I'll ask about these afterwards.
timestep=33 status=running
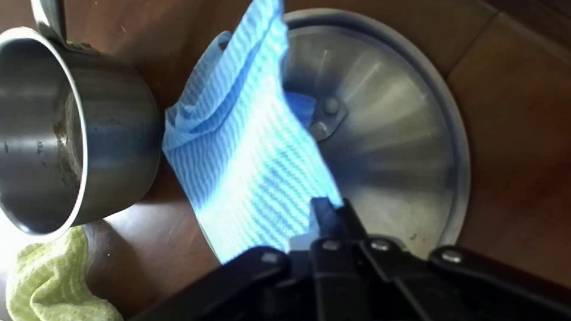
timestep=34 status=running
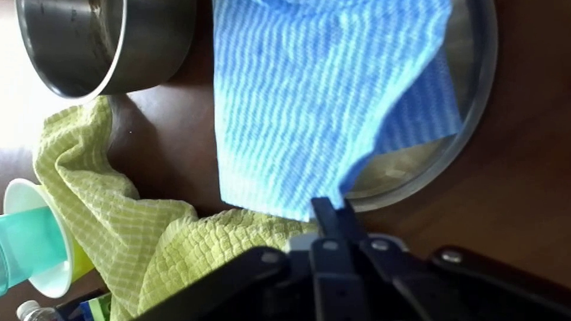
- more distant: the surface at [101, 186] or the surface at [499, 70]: surface at [101, 186]
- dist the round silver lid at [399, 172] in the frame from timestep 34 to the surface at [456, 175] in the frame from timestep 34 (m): 0.033
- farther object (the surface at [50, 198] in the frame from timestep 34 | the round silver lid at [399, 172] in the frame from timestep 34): surface at [50, 198] in the frame from timestep 34
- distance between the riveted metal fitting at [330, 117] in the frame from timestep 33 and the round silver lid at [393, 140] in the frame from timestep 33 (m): 0.041
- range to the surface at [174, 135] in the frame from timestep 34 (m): 0.395
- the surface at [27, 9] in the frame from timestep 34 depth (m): 0.368
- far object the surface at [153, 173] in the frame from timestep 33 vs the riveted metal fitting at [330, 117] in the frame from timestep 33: surface at [153, 173] in the frame from timestep 33
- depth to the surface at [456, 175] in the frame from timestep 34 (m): 0.268
